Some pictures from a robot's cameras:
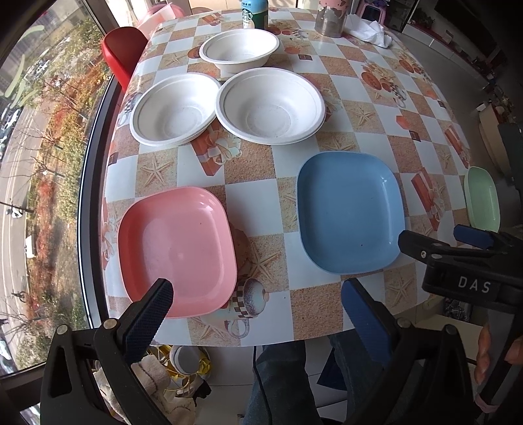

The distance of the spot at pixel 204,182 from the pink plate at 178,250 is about 87mm.
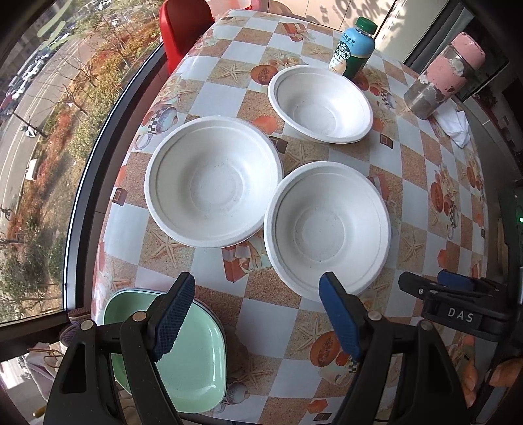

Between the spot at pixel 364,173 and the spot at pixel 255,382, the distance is 295mm.
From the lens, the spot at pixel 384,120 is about 245mm away.
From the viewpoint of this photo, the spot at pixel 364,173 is 228mm away.
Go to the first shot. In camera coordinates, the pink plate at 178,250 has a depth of 219mm.
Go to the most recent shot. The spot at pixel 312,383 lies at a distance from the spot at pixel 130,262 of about 268mm.
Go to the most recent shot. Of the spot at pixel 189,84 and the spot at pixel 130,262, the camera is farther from the spot at pixel 189,84.
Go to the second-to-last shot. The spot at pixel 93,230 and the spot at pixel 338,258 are 862mm apart.
